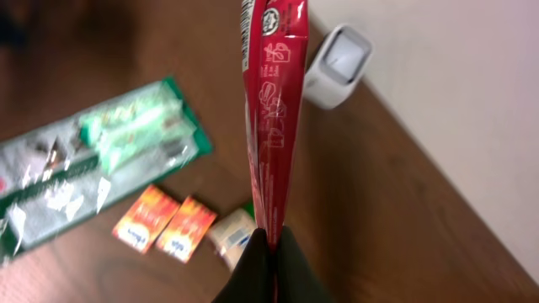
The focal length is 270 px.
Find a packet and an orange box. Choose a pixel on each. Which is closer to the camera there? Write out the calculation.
Packet: pixel (274, 19), depth ≈ 8.0 cm
Orange box: pixel (143, 222), depth ≈ 36.2 cm
Compare the depths: 8.0 < 36.2
Answer: packet
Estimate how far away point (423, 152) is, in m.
0.613
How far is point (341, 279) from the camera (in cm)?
48.0
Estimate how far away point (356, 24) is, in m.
0.525
